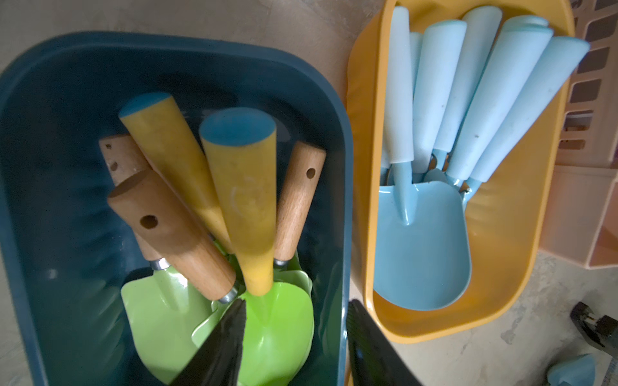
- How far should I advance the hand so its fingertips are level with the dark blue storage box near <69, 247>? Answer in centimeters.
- 2.9 cm
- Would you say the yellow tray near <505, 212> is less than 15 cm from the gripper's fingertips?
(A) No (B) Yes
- (A) No
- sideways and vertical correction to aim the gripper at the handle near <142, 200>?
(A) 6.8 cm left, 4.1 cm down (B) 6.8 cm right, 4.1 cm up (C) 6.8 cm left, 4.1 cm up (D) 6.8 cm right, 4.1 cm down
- (C) 6.8 cm left, 4.1 cm up
